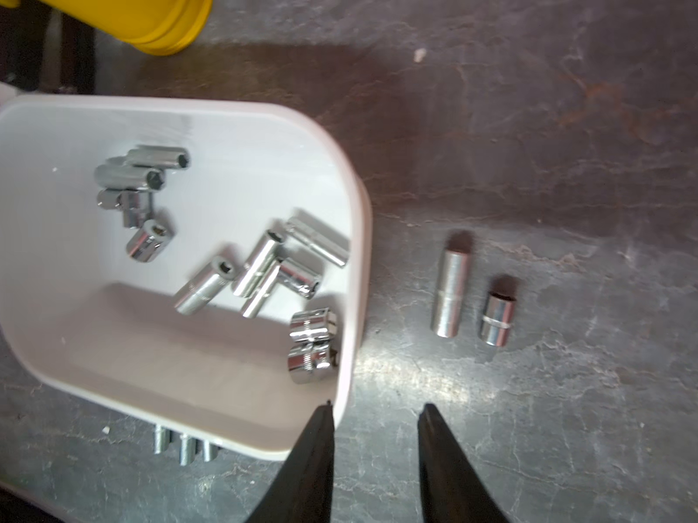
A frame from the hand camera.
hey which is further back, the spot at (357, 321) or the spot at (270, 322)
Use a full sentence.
Of the spot at (357, 321) and the spot at (270, 322), the one farther from the camera is the spot at (270, 322).
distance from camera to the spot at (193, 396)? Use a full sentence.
The z-distance from the camera to the spot at (193, 396) is 197 millimetres.
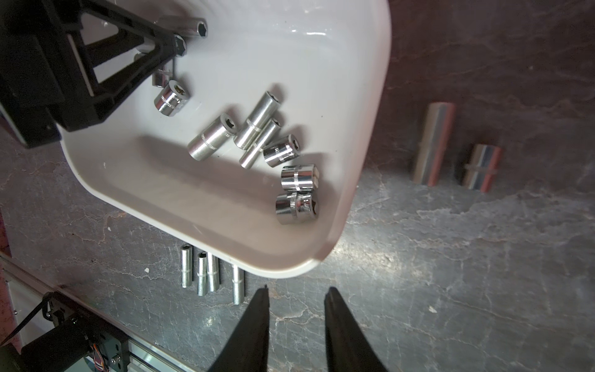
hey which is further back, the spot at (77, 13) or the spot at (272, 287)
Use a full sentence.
Of the spot at (77, 13) and the spot at (272, 287), the one farther from the camera is the spot at (272, 287).
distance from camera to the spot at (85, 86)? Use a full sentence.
The z-distance from the camera to the spot at (85, 86) is 121 millimetres.
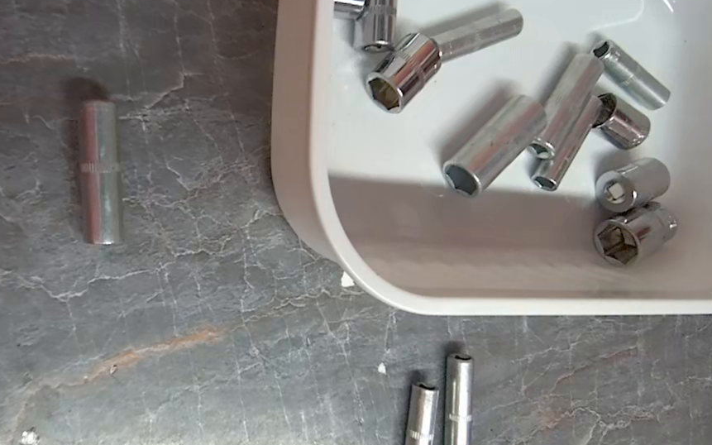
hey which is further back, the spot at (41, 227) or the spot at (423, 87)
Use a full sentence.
Of the spot at (41, 227) and the spot at (423, 87), the one farther from the camera is the spot at (423, 87).
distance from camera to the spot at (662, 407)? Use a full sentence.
The z-distance from the camera to the spot at (662, 407) is 360 millimetres.
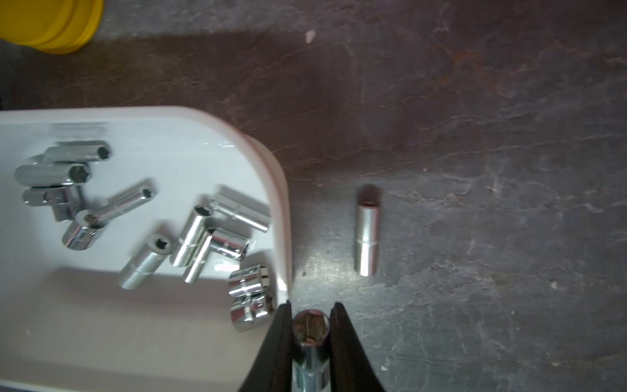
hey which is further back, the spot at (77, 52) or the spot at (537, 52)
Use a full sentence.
Of the spot at (77, 52) and the spot at (537, 52), the one farther from the camera is the spot at (77, 52).
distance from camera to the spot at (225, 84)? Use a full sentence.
The z-distance from the camera to the spot at (225, 84) is 155 millimetres.
